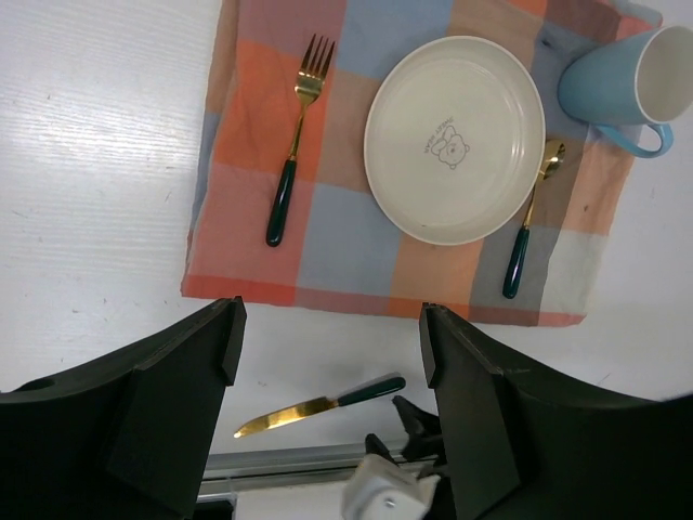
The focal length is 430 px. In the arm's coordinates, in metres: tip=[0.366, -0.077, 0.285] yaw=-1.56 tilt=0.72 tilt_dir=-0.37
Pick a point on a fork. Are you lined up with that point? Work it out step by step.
Fork: at (311, 76)
Spot straight below the gripper: (254, 221)
Gap right in the image ≈ 0.053 m
Gap up in the image ≈ 0.127 m
Image right, in the arm's axes = (cos(yaw), sin(yaw)) = (cos(-1.56), sin(-1.56)) = (0.011, -1.000)
Image up, in the arm's axes = (-sin(yaw), cos(yaw)) = (1.000, 0.011)
Move = gap right × image right + gap up × image up = 0.053 × (0.011, -1.000) + 0.127 × (1.000, 0.011) = (0.128, -0.052) m
New position = tip + move = (0.366, -0.077) + (0.128, -0.052) = (0.494, -0.129) m
Distance to move = √(0.128² + (-0.052)²) = 0.138 m
Lined up (within 0.02 m)? 0.138 ≥ 0.02, so no
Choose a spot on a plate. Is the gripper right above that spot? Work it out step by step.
Plate: at (456, 132)
Spot straight below the gripper: (254, 221)
Gap right in the image ≈ 0.205 m
Gap up in the image ≈ 0.084 m
Image right, in the arm's axes = (cos(yaw), sin(yaw)) = (cos(-1.56), sin(-1.56)) = (0.011, -1.000)
Image up, in the arm's axes = (-sin(yaw), cos(yaw)) = (1.000, 0.011)
Move = gap right × image right + gap up × image up = 0.205 × (0.011, -1.000) + 0.084 × (1.000, 0.011) = (0.086, -0.204) m
New position = tip + move = (0.366, -0.077) + (0.086, -0.204) = (0.452, -0.281) m
Distance to move = √(0.086² + (-0.204)²) = 0.221 m
Lined up (within 0.02 m)? 0.221 ≥ 0.02, so no
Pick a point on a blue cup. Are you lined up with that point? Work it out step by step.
Blue cup: at (622, 96)
Spot straight below the gripper: (254, 221)
Gap right in the image ≈ 0.321 m
Gap up in the image ≈ 0.113 m
Image right, in the arm's axes = (cos(yaw), sin(yaw)) = (cos(-1.56), sin(-1.56)) = (0.011, -1.000)
Image up, in the arm's axes = (-sin(yaw), cos(yaw)) = (1.000, 0.011)
Move = gap right × image right + gap up × image up = 0.321 × (0.011, -1.000) + 0.113 × (1.000, 0.011) = (0.117, -0.320) m
New position = tip + move = (0.366, -0.077) + (0.117, -0.320) = (0.483, -0.397) m
Distance to move = √(0.117² + (-0.320)²) = 0.341 m
Lined up (within 0.02 m)? 0.341 ≥ 0.02, so no
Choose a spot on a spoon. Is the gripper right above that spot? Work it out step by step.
Spoon: at (554, 151)
Spot straight below the gripper: (254, 221)
Gap right in the image ≈ 0.329 m
Gap up in the image ≈ 0.067 m
Image right, in the arm's axes = (cos(yaw), sin(yaw)) = (cos(-1.56), sin(-1.56)) = (0.011, -1.000)
Image up, in the arm's axes = (-sin(yaw), cos(yaw)) = (1.000, 0.011)
Move = gap right × image right + gap up × image up = 0.329 × (0.011, -1.000) + 0.067 × (1.000, 0.011) = (0.071, -0.328) m
New position = tip + move = (0.366, -0.077) + (0.071, -0.328) = (0.437, -0.405) m
Distance to move = √(0.071² + (-0.328)²) = 0.336 m
Lined up (within 0.02 m)? 0.336 ≥ 0.02, so no
